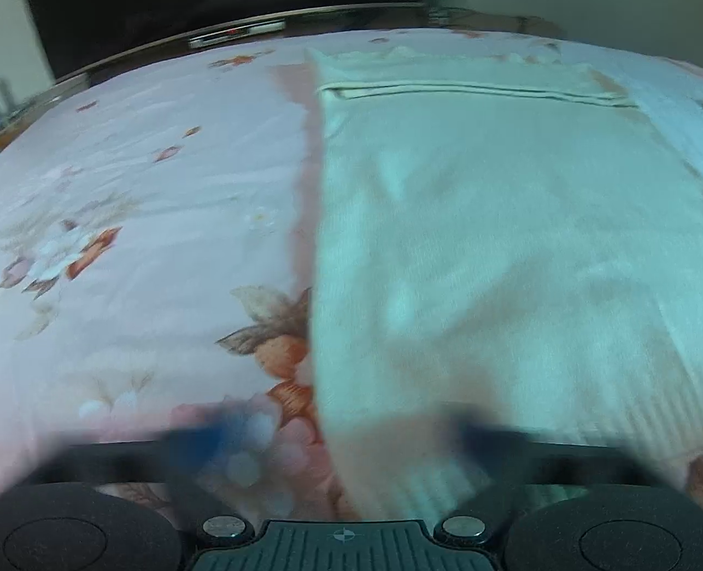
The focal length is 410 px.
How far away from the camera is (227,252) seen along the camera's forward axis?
21.8 centimetres

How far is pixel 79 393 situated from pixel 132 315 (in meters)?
0.050

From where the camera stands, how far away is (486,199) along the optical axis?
0.776 feet

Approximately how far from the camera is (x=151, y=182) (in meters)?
0.283

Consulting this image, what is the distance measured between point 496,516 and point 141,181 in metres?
0.321

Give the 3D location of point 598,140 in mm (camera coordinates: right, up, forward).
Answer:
(222, 134, 302)

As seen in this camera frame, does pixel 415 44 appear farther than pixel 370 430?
Yes

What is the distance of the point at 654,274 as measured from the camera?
0.186 m

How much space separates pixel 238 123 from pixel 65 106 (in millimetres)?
445

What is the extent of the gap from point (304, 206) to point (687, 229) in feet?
0.878

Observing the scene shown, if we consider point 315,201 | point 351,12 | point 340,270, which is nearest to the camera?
point 340,270

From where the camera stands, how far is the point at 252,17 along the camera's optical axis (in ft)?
3.112

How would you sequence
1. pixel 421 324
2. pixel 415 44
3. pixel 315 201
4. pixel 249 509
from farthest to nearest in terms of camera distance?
pixel 415 44 > pixel 315 201 > pixel 421 324 > pixel 249 509

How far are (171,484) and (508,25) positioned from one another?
141.3cm

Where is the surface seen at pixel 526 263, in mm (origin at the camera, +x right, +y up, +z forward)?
(90, 12, 196)

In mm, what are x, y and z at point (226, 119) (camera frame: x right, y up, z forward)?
(-119, 159, 355)

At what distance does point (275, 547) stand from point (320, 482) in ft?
0.319

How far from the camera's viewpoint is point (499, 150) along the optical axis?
0.281 metres

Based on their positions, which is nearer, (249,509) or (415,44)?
(249,509)

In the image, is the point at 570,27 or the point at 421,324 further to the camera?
the point at 570,27

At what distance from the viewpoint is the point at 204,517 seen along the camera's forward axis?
6.1 centimetres

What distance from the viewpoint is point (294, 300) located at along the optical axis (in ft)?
0.637

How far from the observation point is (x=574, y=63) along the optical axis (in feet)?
1.665
